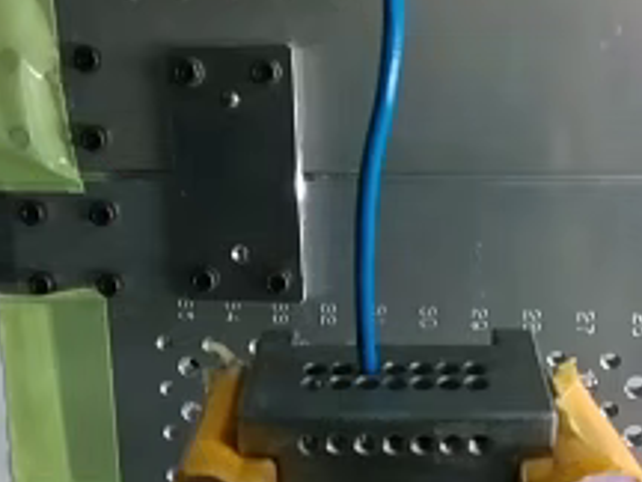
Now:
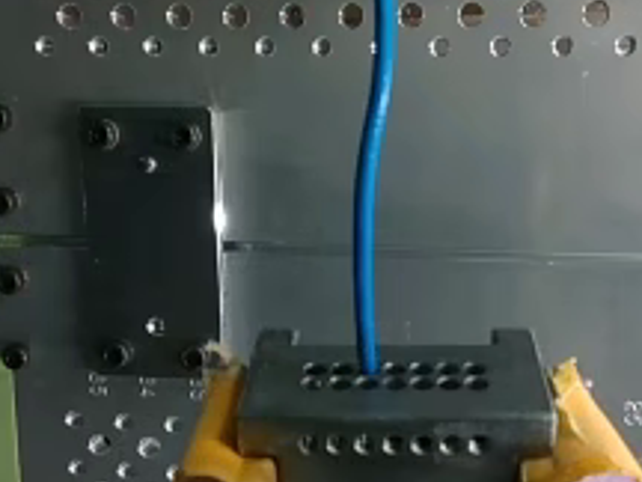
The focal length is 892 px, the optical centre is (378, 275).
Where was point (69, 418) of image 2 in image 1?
[160, 341]
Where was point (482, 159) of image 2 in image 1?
[550, 85]
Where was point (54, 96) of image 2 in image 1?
[142, 37]
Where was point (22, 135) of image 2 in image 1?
[112, 75]
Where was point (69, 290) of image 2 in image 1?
[158, 221]
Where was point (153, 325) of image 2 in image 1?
[237, 253]
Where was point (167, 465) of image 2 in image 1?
hidden
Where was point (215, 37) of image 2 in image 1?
out of view
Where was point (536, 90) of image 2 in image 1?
[602, 17]
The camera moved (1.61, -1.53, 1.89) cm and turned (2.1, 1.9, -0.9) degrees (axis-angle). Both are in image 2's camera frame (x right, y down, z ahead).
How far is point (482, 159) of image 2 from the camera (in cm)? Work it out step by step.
In image 1: (550, 85)
Lens distortion: small
With the camera's turn undone = (550, 85) rotated by (-2.1, -1.9, 0.9) degrees = (521, 122)
Disparity in x = 521 − 482 = 39 px
Pixels from centre = 521 − 378 = 143 px
Depth = (focal length × move right − pixels from centre × move ahead) / disparity = (892 × 1.61 − 143 × 1.89) / 39 = (1436.12 − 270.27) / 39 = 1165.85 / 39 = 29.9 cm
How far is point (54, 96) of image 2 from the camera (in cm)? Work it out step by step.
In image 1: (142, 37)
Lens distortion: small
With the camera's turn undone = (142, 37) rotated by (-2.1, -1.9, 0.9) degrees = (116, 66)
Disparity in x = 116 − 54 = 62 px
Pixels from centre = 116 − 378 = -262 px
Depth = (focal length × move right − pixels from centre × move ahead) / disparity = (892 × 1.61 − (-262) × 1.89) / 62 = (1436.12 − (-495.18)) / 62 = 1931.3 / 62 = 31.1 cm
